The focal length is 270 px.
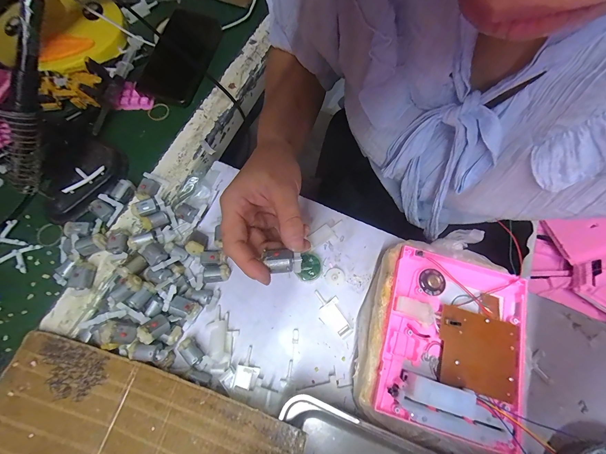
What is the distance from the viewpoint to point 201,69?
16.59 inches

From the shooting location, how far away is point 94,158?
35.4 cm

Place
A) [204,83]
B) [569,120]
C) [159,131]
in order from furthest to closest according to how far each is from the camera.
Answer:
1. [204,83]
2. [159,131]
3. [569,120]

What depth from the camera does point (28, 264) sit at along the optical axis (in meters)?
0.315

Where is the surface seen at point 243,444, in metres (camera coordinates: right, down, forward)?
(-0.052, 0.189, 0.231)

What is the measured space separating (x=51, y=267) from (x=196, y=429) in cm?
25.4

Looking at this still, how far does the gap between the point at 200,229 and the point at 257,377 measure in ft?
0.606

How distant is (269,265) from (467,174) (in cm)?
20.3

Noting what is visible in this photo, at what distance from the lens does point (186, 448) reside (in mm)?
234

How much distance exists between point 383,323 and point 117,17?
2.147ft

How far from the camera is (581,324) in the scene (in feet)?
1.019

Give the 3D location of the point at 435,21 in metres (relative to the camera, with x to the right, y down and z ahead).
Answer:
(0.090, -0.139, 0.180)

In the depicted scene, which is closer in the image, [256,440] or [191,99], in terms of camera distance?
[256,440]

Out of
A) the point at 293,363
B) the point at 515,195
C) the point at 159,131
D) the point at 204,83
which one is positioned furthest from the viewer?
the point at 204,83

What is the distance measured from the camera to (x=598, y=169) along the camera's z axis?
0.631 feet

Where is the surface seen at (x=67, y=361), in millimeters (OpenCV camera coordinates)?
(-229, 132, 260)

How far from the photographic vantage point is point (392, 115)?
0.259 m

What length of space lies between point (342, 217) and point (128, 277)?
0.251 m

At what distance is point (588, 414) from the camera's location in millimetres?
279

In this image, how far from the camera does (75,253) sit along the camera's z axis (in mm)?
298

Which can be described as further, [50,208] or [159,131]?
[159,131]

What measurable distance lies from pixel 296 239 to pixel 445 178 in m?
0.160

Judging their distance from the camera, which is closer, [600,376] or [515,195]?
[515,195]
